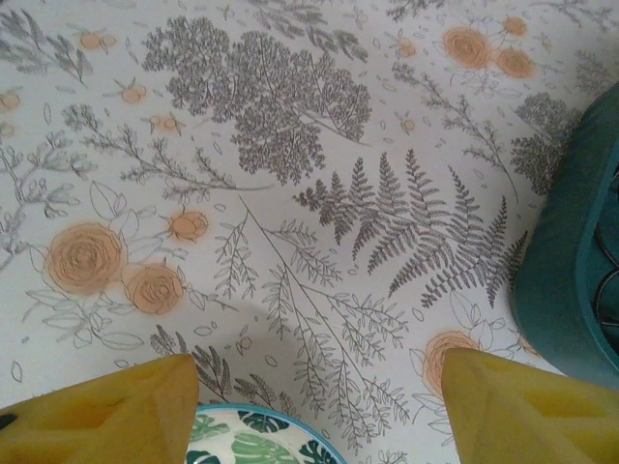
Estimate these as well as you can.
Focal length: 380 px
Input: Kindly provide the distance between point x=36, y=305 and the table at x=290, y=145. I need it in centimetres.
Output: 16.6 cm
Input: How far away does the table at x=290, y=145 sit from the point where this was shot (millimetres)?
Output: 242 mm
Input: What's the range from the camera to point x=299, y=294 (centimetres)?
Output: 21.6 cm
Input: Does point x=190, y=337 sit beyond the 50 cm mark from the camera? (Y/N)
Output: N
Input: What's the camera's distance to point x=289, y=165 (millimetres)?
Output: 237 mm
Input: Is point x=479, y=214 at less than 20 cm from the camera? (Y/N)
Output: N
